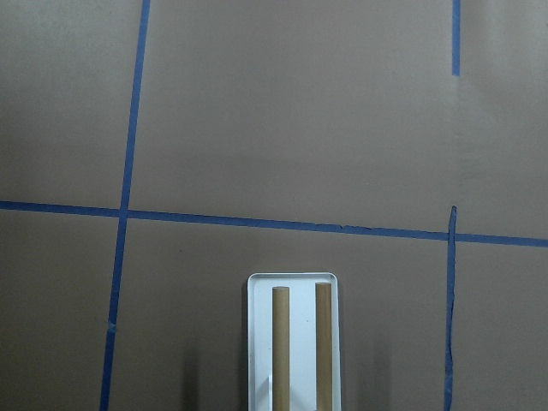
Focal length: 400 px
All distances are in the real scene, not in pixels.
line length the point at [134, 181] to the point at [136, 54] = 16.4 cm.
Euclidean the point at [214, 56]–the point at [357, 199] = 25.5 cm.
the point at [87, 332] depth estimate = 47.0 cm.
